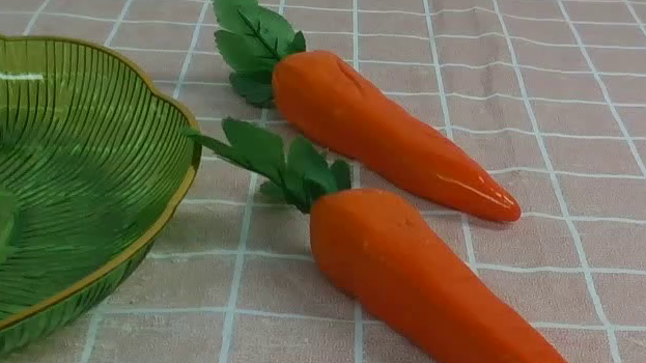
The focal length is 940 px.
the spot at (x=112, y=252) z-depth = 0.38 m
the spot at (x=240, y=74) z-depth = 0.50 m
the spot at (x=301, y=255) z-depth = 0.39 m
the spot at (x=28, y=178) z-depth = 0.43 m
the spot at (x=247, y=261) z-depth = 0.39 m
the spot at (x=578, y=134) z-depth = 0.49 m
